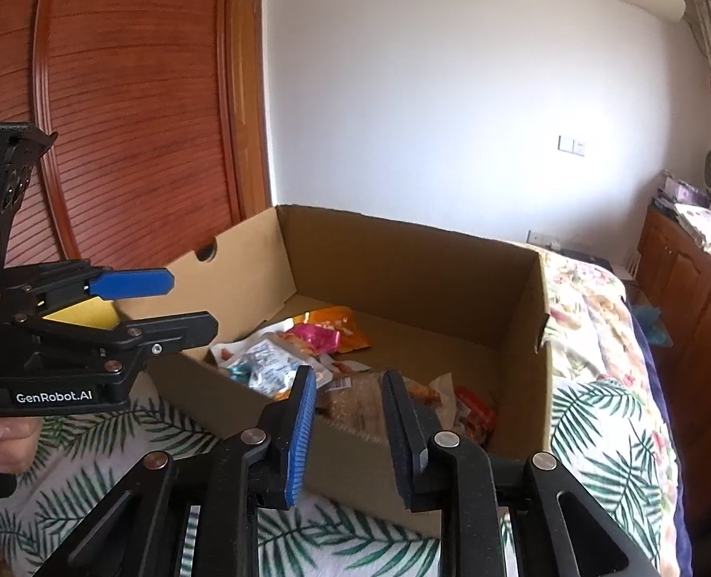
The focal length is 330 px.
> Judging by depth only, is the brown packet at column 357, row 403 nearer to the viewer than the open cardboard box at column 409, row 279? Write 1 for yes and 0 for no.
1
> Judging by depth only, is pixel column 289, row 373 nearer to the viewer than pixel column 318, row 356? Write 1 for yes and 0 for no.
1
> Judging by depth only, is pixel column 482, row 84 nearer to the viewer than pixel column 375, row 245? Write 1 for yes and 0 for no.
0
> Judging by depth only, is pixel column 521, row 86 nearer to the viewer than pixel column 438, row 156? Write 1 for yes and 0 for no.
1
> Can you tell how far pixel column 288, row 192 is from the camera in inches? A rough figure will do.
89
